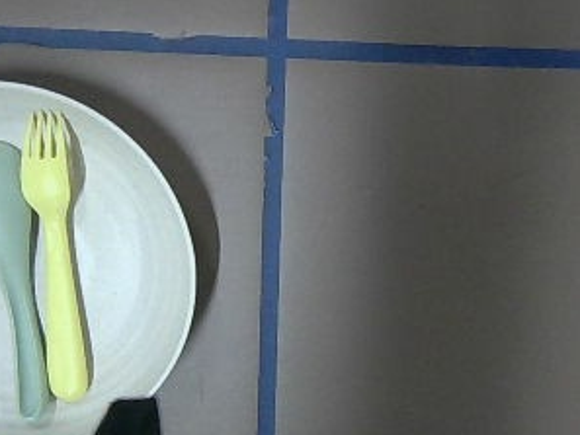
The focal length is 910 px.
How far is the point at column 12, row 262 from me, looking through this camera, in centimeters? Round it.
approx. 48cm
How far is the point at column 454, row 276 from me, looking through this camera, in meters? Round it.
approx. 0.49m
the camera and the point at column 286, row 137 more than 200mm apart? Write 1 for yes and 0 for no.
1
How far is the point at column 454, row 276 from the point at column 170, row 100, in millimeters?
approx. 175mm
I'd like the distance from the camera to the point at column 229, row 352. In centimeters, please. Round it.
approx. 51cm
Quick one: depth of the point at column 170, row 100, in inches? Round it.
approx. 19in
